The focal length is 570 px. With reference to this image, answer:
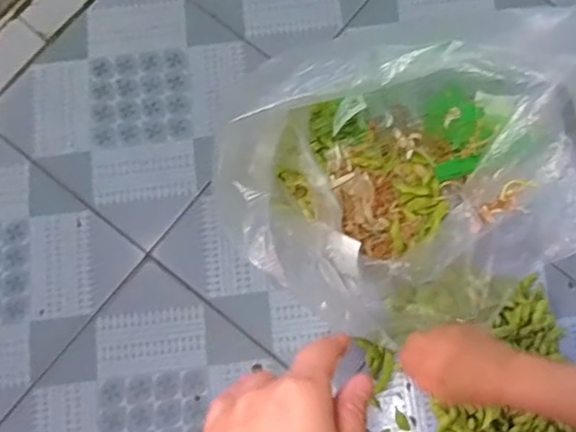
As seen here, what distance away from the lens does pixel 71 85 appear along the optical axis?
0.840 metres

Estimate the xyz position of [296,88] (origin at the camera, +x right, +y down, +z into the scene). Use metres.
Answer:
(0.012, -0.119, 0.556)

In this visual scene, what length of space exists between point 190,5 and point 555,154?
53.1cm

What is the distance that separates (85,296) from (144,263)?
0.079 meters

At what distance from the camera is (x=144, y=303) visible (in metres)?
0.750

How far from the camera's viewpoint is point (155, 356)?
72.9cm

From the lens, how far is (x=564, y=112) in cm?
62.7

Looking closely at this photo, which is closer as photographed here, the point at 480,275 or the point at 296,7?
the point at 480,275

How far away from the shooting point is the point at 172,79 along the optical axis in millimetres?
815

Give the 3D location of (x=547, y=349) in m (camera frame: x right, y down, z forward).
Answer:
(0.308, 0.159, 0.622)

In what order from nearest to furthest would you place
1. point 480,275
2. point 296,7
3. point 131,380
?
point 480,275, point 131,380, point 296,7

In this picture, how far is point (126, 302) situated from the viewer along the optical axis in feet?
2.474

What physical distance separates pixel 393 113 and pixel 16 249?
504mm

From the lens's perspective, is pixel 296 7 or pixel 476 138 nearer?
pixel 476 138

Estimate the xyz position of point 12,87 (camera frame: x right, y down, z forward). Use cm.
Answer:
(-35.4, -16.8, 85.6)

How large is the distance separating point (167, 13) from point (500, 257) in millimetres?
557

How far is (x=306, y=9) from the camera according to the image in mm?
813

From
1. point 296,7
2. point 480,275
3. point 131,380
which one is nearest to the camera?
point 480,275

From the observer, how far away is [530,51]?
548 millimetres

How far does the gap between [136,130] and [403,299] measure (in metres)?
0.420

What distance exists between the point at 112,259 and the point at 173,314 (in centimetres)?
10.7

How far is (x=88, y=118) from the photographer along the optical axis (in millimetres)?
825

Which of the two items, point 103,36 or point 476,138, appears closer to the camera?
point 476,138
